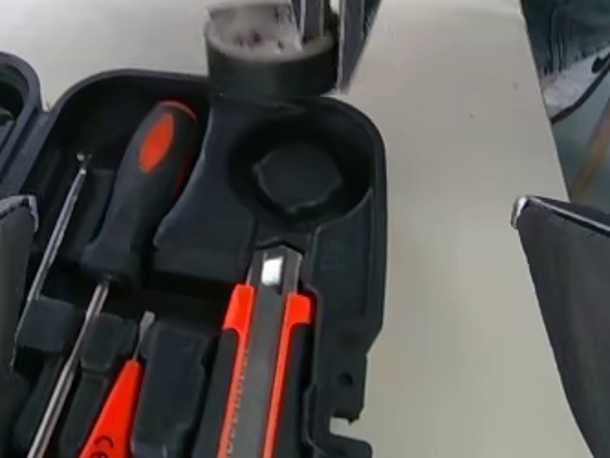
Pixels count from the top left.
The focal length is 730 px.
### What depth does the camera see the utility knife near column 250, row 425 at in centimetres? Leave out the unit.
22.4

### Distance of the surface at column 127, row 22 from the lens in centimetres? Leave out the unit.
35.0

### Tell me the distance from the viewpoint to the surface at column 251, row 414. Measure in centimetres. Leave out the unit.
22.5

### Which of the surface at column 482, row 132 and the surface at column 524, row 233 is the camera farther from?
surface at column 482, row 132

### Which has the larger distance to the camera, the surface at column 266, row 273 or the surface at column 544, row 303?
surface at column 266, row 273

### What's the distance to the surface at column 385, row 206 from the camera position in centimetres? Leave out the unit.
26.5

